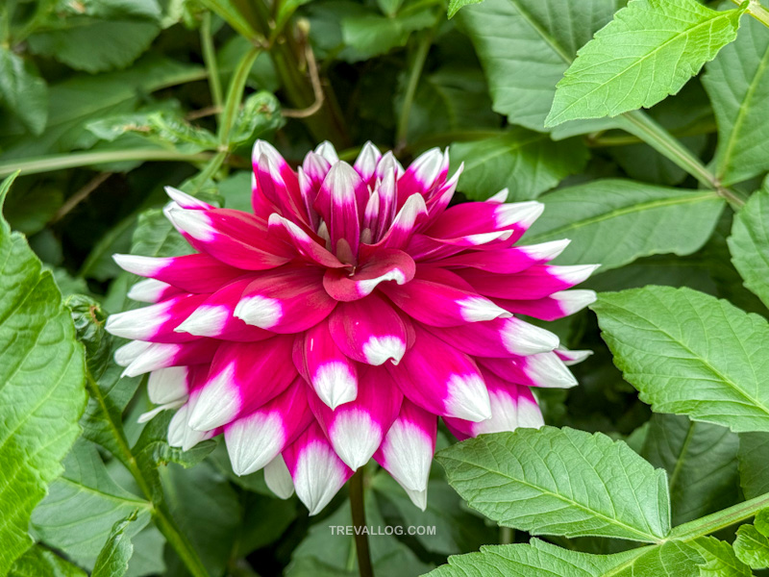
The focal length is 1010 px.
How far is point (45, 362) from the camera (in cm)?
27.3
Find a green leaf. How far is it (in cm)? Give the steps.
Pixel: (561, 483)
Opposite edges: (438, 460), (669, 504)
Size in the image = √((669 − 438)² + (504 − 460)²) = 235 px
Real size ≈ 6.6 cm
Depth = focal length × real size ÷ size in the image = 1010 × 6.6 ÷ 235 = 28.4 cm
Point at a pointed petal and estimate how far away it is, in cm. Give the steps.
Pixel: (527, 281)
Opposite edges: (459, 275), (597, 267)
Size in the image = √((597 − 459)² + (275 − 267)²) = 138 px
Real size ≈ 4.2 cm
Depth = focal length × real size ÷ size in the image = 1010 × 4.2 ÷ 138 = 30.7 cm
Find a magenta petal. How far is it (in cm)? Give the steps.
Pixel: (182, 270)
Opposite edges: (114, 261), (240, 275)
Size in the image = √((240 − 114)² + (275 − 261)²) = 127 px
Real size ≈ 3.8 cm
Depth = focal length × real size ÷ size in the image = 1010 × 3.8 ÷ 127 = 30.2 cm
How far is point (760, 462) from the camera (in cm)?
30.9
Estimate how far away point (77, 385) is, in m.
0.270
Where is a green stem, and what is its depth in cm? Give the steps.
Pixel: (675, 152)
Opposite edges: (625, 112), (742, 205)
Size in the image = √((742 − 625)² + (205 − 112)²) = 149 px
Real size ≈ 5.6 cm
Depth = focal length × real size ÷ size in the image = 1010 × 5.6 ÷ 149 = 38.0 cm
